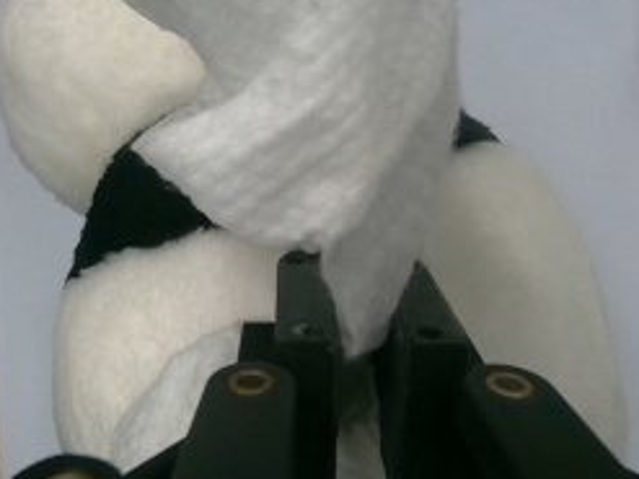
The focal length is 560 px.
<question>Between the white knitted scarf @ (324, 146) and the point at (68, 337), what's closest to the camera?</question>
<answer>white knitted scarf @ (324, 146)</answer>
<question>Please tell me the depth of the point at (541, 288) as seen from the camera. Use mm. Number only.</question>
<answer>127</answer>
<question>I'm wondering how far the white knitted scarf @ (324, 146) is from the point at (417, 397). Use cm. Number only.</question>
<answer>4</answer>
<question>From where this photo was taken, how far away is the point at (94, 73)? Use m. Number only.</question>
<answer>0.14</answer>
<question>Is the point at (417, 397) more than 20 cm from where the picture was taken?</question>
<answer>no</answer>
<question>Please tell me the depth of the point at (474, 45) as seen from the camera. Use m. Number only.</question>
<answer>0.27</answer>
